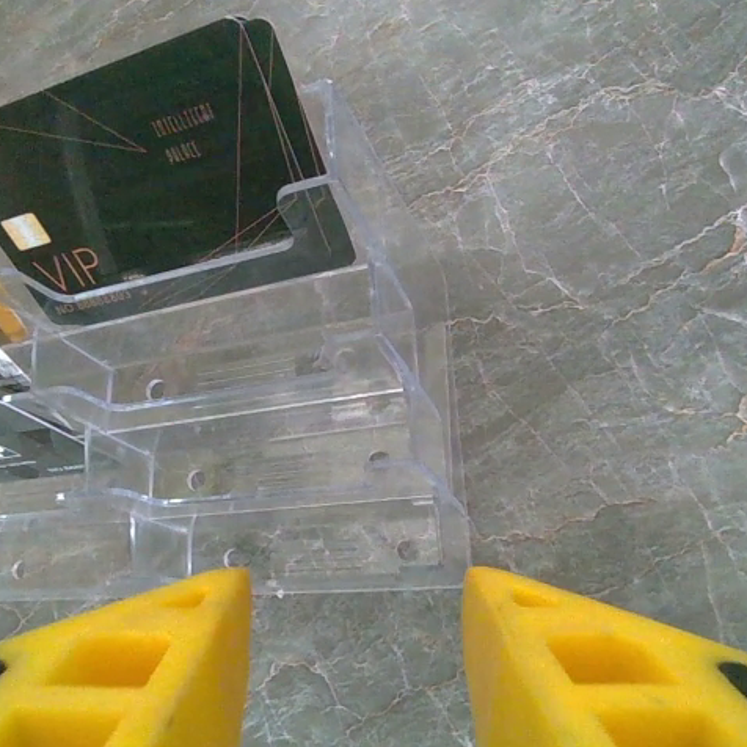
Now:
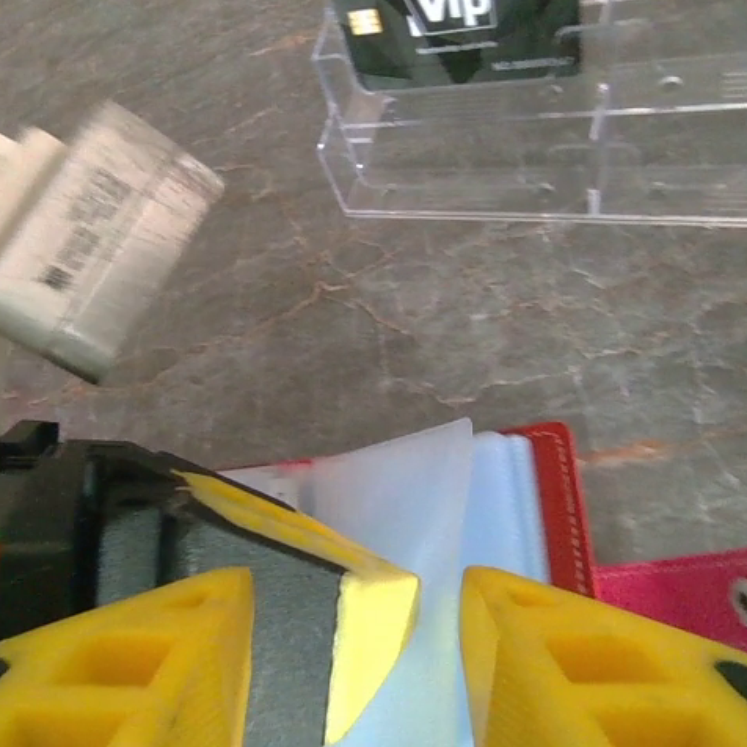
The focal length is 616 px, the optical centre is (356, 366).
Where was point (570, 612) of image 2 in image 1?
on the gripper
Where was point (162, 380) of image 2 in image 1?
out of view
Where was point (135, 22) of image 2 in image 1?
out of view
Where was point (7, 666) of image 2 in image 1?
on the gripper
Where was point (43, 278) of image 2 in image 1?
out of view
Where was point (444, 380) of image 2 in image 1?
out of view
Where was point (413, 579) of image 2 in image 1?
out of view
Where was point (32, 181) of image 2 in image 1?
out of view
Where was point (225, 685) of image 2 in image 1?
on the gripper
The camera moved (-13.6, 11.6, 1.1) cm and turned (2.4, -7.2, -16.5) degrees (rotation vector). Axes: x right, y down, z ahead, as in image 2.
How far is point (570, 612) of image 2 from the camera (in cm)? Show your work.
Match in image 1: it moves with the camera, so can't triangulate
Depth ≈ 7.4 cm
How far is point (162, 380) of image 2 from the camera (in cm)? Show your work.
Match in image 1: out of view, so can't triangulate
Depth ≈ 25.7 cm
